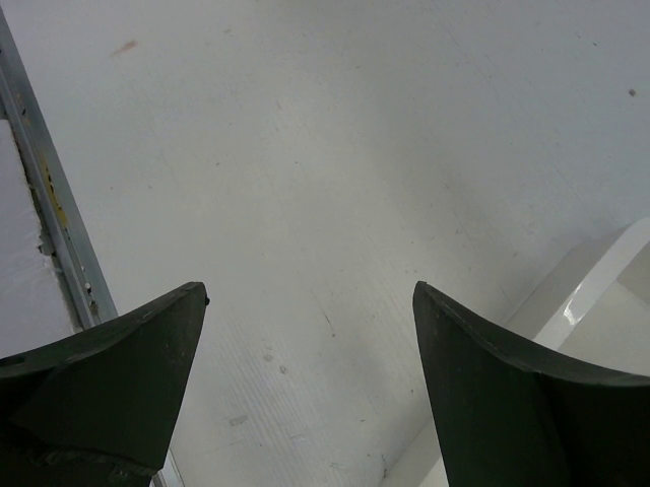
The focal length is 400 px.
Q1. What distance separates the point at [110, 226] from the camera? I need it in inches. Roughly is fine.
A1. 14

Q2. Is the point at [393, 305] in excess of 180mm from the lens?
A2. Yes.

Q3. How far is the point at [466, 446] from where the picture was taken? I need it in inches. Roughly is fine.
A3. 4

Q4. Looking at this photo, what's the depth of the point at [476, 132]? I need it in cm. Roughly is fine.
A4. 34

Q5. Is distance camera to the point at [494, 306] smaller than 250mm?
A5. No.

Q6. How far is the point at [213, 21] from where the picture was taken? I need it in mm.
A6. 399

